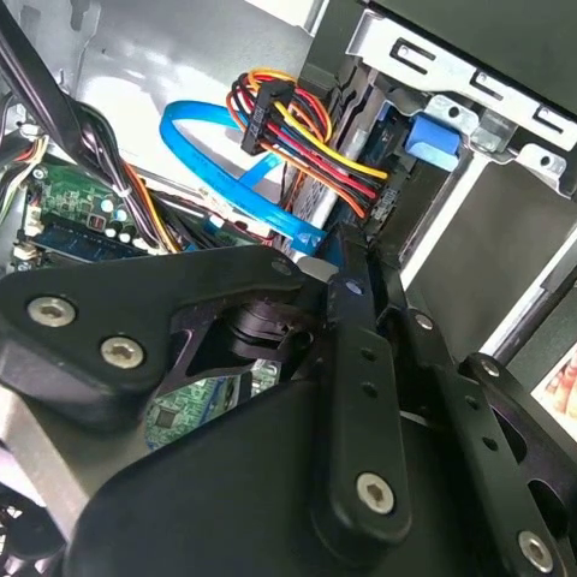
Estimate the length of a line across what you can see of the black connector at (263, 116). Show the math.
Physical span ~ 2.6 cm
Opposite edges: (246, 152), (282, 81)
Span in the image = sqrt((282 - 246)**2 + (152 - 81)**2) = 80 px
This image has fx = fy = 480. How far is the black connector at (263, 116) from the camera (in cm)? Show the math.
Distance from the camera = focal length * physical span / span in the image = 480 * 2.6 / 80 = 15.6 cm
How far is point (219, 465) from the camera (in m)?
0.065
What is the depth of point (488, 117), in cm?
14.8
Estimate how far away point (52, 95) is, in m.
0.172
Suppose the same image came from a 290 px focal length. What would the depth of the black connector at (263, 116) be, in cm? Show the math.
Distance from the camera = focal length * physical span / span in the image = 290 * 2.6 / 80 = 9.4 cm
